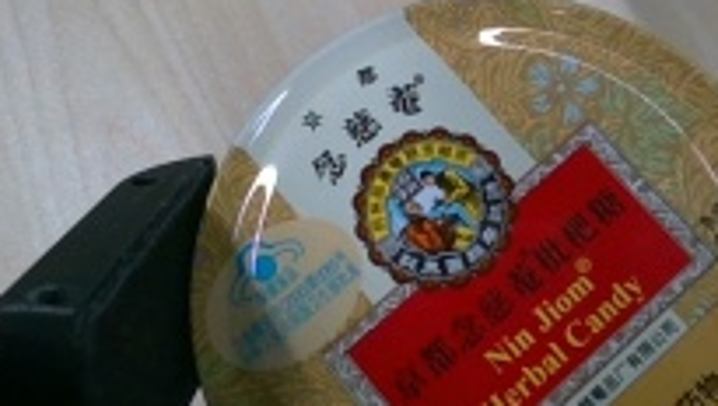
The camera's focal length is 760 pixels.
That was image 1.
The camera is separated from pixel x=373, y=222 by 75 mm.
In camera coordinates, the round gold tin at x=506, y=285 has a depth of 73 mm.
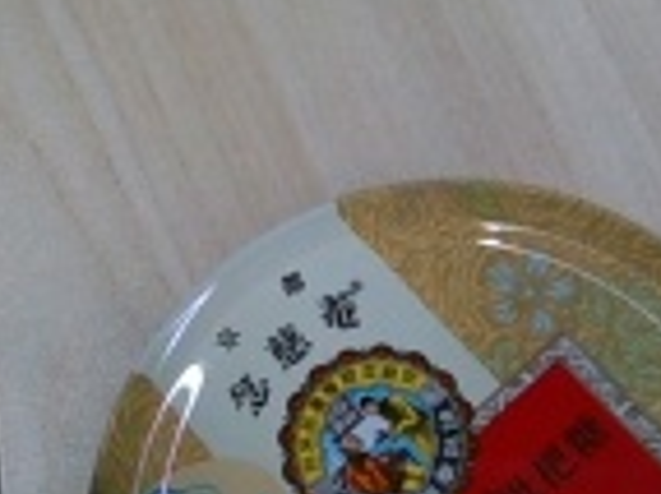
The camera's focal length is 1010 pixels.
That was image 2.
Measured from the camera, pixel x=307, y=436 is 95 mm away.
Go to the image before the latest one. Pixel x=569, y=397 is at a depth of 71 mm.
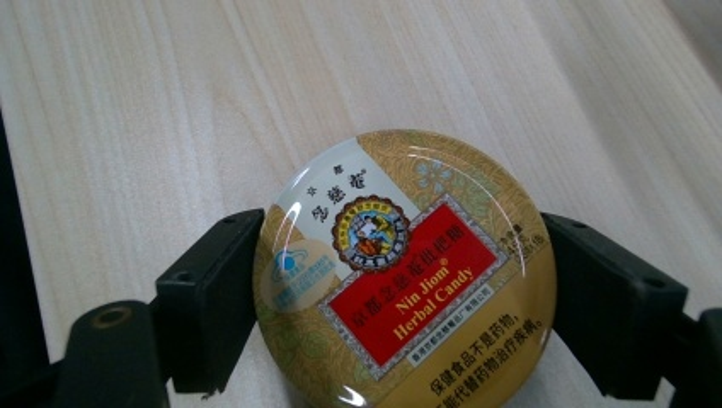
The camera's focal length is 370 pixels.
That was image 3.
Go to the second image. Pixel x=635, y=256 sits 99 mm from the camera.
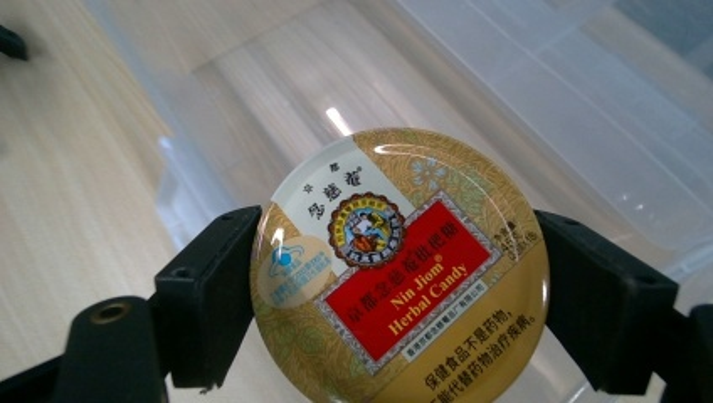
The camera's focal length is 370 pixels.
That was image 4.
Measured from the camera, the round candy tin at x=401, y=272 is 73 mm away.
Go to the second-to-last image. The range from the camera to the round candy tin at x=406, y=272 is 73 mm.
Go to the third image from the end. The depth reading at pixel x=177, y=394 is 97 mm.
